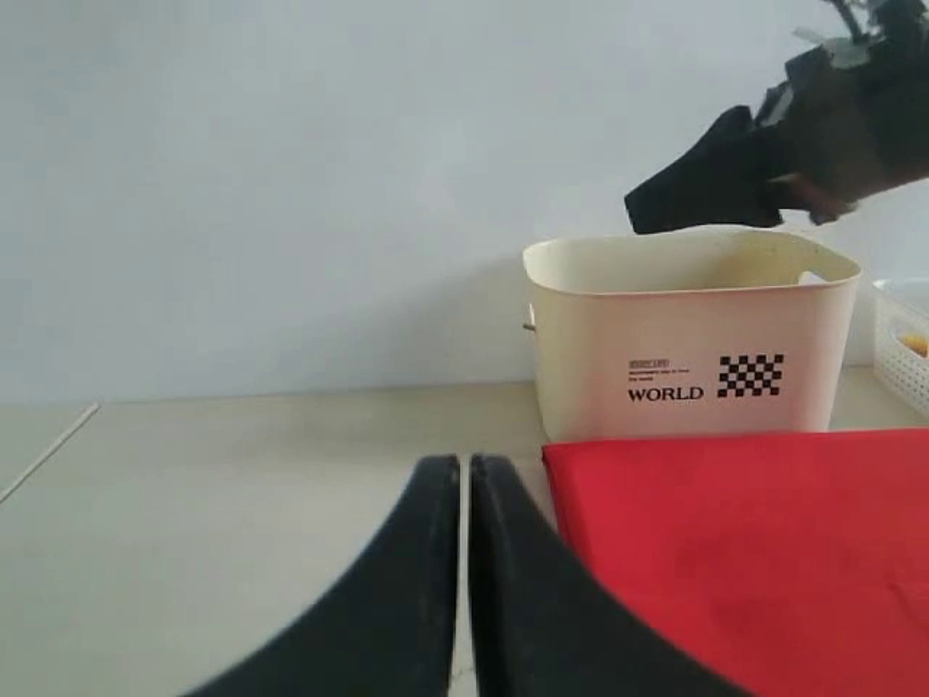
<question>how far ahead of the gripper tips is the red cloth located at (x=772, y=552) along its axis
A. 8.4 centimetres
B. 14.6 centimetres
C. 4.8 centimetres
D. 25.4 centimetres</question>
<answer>D. 25.4 centimetres</answer>
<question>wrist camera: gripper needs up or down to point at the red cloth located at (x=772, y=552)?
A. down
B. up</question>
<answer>A. down</answer>
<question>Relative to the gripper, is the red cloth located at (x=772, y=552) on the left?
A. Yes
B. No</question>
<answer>B. No</answer>
